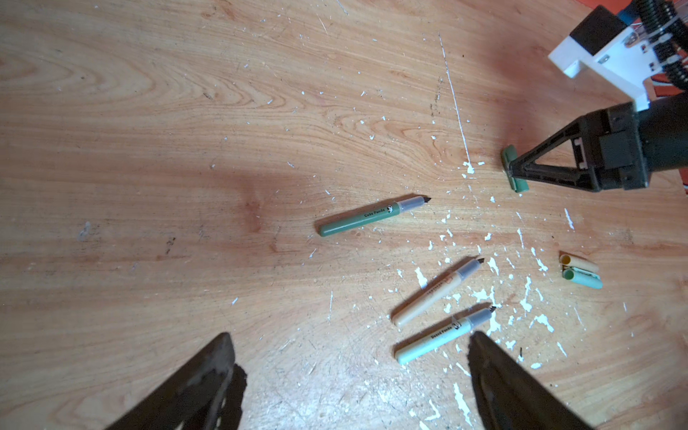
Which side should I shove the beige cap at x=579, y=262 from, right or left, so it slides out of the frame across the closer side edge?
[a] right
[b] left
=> [b] left
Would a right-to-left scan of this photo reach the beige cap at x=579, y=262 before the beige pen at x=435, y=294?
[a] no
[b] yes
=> [b] yes
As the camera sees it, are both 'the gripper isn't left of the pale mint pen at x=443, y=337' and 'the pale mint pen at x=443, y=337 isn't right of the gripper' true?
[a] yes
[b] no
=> [b] no
